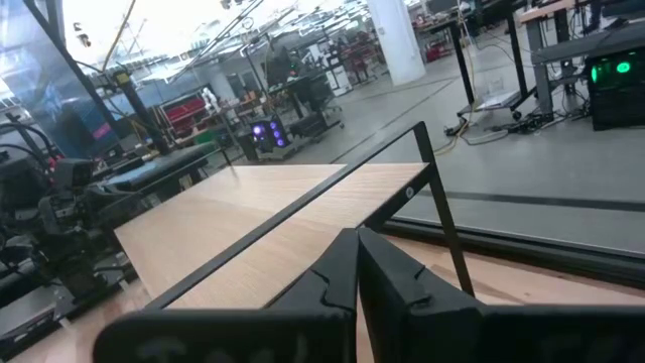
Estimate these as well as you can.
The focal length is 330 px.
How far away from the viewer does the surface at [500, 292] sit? about 29.4 centimeters
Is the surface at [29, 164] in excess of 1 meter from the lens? no
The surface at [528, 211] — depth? about 179.2 centimeters
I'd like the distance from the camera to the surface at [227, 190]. about 41.2 centimeters
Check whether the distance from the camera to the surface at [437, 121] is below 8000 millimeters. yes
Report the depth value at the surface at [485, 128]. about 307.8 centimeters
